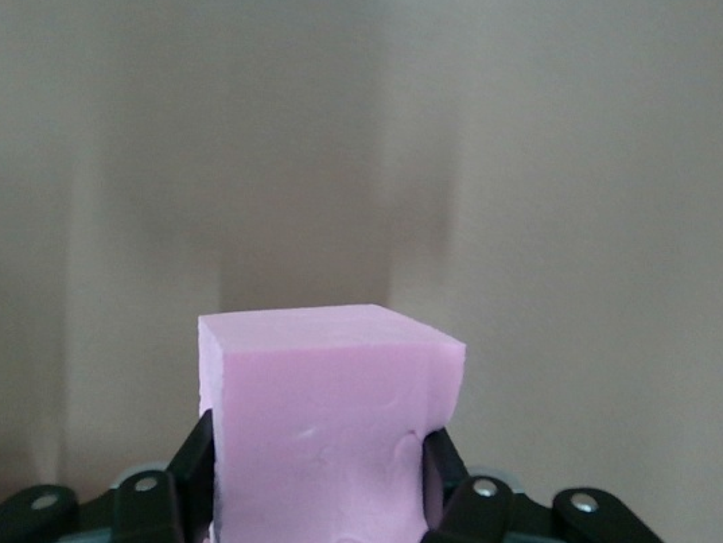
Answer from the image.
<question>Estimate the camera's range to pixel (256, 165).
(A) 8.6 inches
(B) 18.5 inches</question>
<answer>A</answer>
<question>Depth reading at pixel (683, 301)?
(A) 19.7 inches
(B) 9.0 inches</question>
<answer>B</answer>
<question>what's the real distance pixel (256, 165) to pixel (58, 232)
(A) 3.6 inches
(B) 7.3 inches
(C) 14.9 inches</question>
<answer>A</answer>
